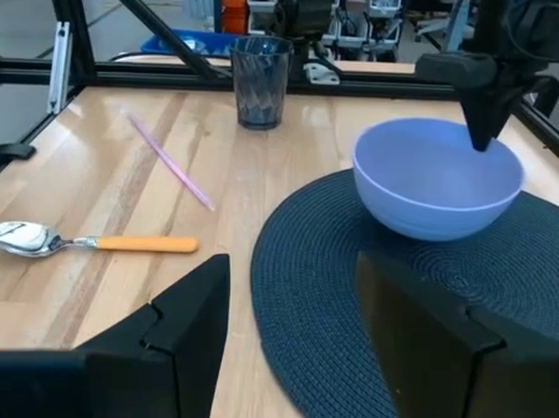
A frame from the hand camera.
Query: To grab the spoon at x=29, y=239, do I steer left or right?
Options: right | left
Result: left
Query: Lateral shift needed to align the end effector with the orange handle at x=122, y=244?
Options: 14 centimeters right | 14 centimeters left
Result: 14 centimeters left
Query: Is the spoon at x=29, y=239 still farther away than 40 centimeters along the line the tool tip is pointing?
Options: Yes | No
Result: No
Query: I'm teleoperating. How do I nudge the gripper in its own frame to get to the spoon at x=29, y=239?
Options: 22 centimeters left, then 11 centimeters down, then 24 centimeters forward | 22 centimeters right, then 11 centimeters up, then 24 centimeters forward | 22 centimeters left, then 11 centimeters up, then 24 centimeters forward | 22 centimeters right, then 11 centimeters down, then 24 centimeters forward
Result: 22 centimeters left, then 11 centimeters down, then 24 centimeters forward
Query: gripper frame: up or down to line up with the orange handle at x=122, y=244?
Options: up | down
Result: down
